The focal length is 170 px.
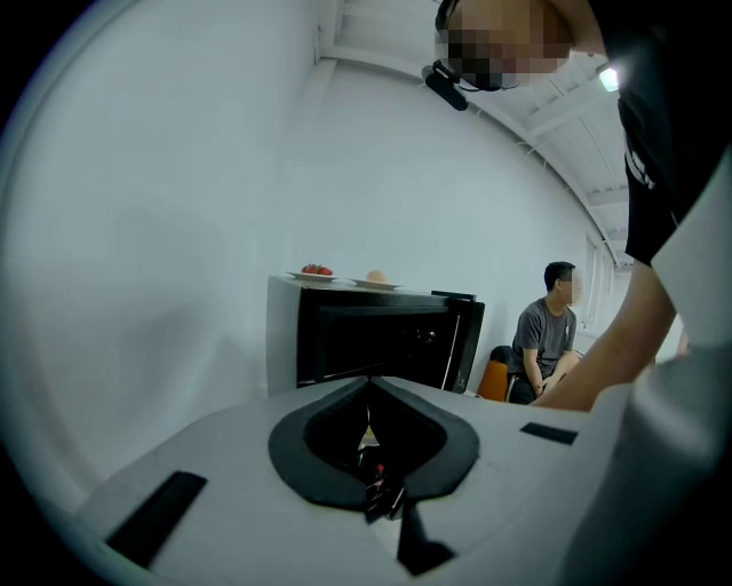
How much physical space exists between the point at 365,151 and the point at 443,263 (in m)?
0.844

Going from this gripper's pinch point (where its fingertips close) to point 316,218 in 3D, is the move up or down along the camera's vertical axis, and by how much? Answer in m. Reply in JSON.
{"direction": "up", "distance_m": 0.451}

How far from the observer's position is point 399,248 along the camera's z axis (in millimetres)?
975

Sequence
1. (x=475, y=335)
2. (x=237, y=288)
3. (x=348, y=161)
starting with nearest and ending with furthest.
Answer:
(x=475, y=335) < (x=237, y=288) < (x=348, y=161)

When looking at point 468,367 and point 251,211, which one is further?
point 251,211

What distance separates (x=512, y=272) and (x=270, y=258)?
1.763 meters

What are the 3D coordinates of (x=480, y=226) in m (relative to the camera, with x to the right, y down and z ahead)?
(0.826, -0.484, 1.078)

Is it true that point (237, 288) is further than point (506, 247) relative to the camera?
No

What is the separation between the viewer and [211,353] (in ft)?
1.649

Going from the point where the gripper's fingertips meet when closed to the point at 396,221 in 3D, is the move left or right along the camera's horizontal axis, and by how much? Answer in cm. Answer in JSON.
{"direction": "right", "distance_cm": 16.2}

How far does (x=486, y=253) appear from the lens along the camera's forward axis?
3.651 feet

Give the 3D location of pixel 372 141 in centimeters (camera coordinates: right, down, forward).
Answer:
(3.3, -93.2, 86.4)

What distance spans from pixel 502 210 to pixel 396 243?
1012mm

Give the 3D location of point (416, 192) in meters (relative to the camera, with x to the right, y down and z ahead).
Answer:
(0.307, -0.614, 0.957)

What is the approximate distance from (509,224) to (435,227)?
2.548 ft

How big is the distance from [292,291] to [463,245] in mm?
1187

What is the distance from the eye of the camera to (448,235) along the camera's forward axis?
1.032m

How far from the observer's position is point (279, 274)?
840 millimetres

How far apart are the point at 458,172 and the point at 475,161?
0.244 m

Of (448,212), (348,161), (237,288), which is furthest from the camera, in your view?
(448,212)

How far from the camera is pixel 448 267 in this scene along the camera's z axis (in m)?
1.058

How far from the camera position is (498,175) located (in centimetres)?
106.9

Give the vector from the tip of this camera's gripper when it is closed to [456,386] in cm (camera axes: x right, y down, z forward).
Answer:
(22.4, 18.9, 27.6)

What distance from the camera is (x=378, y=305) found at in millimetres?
236

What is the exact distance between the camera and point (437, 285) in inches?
41.59

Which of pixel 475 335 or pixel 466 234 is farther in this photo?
pixel 466 234

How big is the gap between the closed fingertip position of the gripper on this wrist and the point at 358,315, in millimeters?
113
